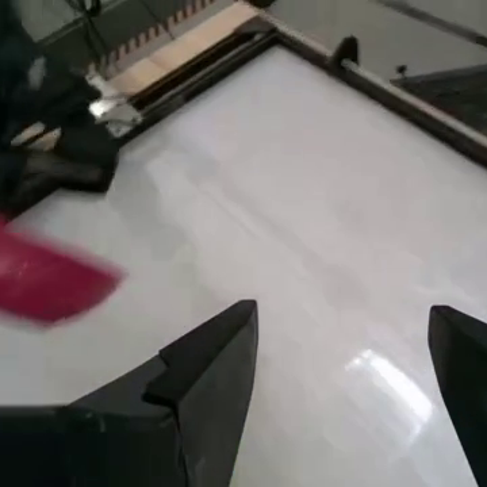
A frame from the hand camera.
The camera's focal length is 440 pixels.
tool tip to the pink bowl seen at <25, 276>:
20.7 centimeters
